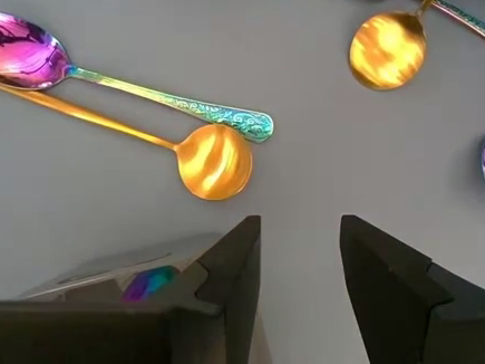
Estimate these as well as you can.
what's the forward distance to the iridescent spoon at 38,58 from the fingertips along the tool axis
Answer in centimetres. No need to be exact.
12

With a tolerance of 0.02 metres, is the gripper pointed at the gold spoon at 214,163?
No.

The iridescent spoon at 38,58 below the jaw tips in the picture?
No.

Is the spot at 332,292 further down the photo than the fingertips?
Yes.

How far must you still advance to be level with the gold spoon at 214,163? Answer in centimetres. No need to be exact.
12

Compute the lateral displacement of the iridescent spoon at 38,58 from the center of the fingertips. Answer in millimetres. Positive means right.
-146

